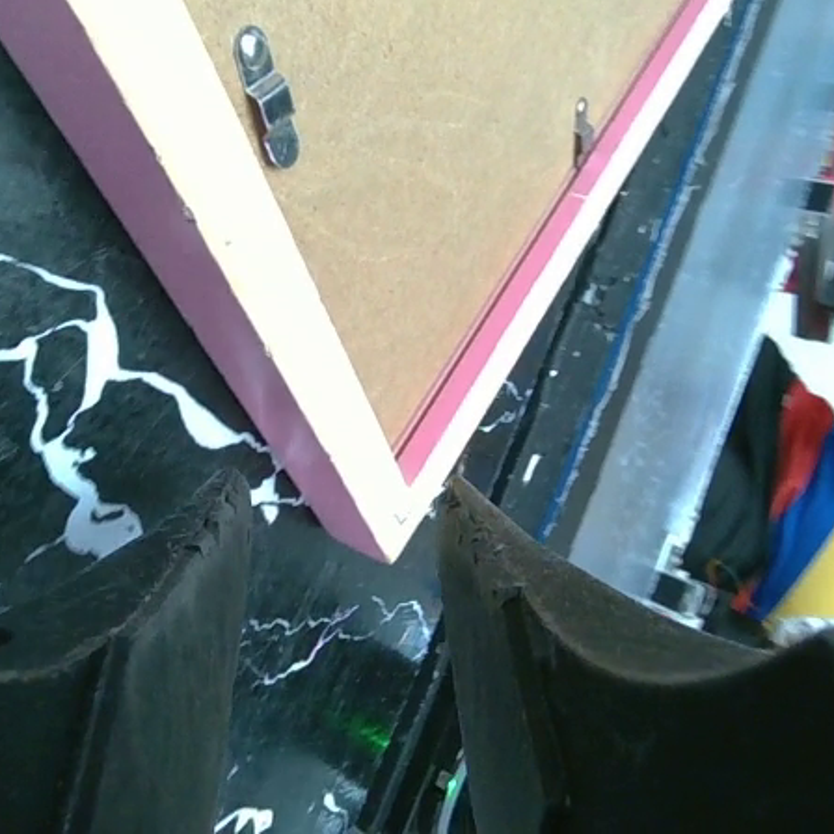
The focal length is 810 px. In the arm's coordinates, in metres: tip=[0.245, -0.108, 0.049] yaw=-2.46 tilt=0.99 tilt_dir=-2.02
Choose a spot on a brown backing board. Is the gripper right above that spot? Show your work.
Brown backing board: pixel (445, 41)
Spot straight below the gripper: (215, 436)
Offset right in the picture ≈ 0.068 m
Offset up in the picture ≈ 0.071 m
Picture right, in the arm's axes = (cos(yaw), sin(yaw)) = (cos(-2.46), sin(-2.46)) = (-0.777, -0.630)
Picture up, in the arm's axes = (-sin(yaw), cos(yaw)) = (0.630, -0.777)
Move = offset right × picture right + offset up × picture up = 0.068 × (-0.777, -0.630) + 0.071 × (0.630, -0.777) = (-0.008, -0.098) m
Target = tip + move = (0.245, -0.108) + (-0.008, -0.098) = (0.237, -0.206) m
Distance to move = √((-0.008)² + (-0.098)²) = 0.098 m
Lined up (within 0.02 m)? 0.098 ≥ 0.02, so no
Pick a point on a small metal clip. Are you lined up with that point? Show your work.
Small metal clip: pixel (265, 84)
Spot straight below the gripper: (215, 436)
Offset right in the picture ≈ 0.008 m
Offset up in the picture ≈ 0.068 m
Picture right, in the arm's axes = (cos(yaw), sin(yaw)) = (cos(-2.46), sin(-2.46)) = (-0.777, -0.630)
Picture up, in the arm's axes = (-sin(yaw), cos(yaw)) = (0.630, -0.777)
Move = offset right × picture right + offset up × picture up = 0.008 × (-0.777, -0.630) + 0.068 × (0.630, -0.777) = (0.037, -0.058) m
Target = tip + move = (0.245, -0.108) + (0.037, -0.058) = (0.282, -0.166) m
Distance to move = √(0.037² + (-0.058)²) = 0.069 m
Lined up (within 0.02 m)? 0.069 ≥ 0.02, so no
